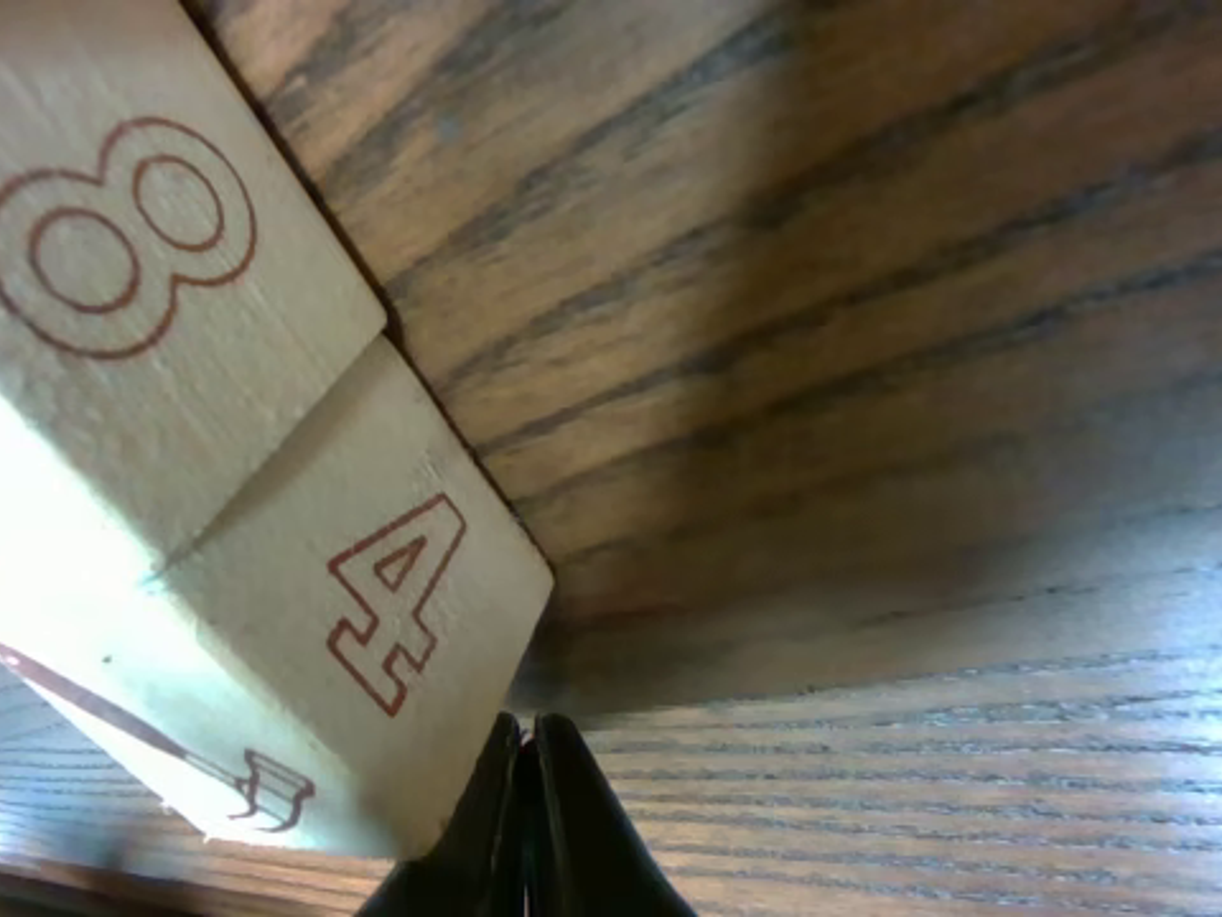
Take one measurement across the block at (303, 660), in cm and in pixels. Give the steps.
Physical span ≈ 3.7 cm
Edge pixels: (138, 774), (512, 519)
Span in the image = √((512 − 138)² + (774 − 519)²) = 453 px
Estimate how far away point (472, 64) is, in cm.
5.3
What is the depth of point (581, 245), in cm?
5.8
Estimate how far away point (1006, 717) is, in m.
0.073
